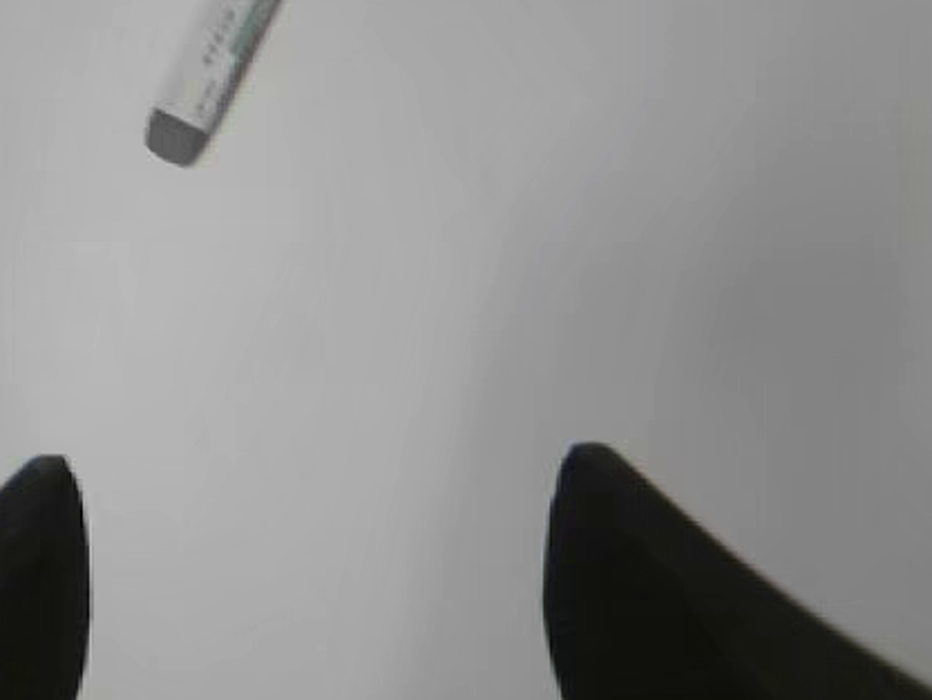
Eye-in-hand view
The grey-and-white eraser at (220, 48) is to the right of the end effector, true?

nope

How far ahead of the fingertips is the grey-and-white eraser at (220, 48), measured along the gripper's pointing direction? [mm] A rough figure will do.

214

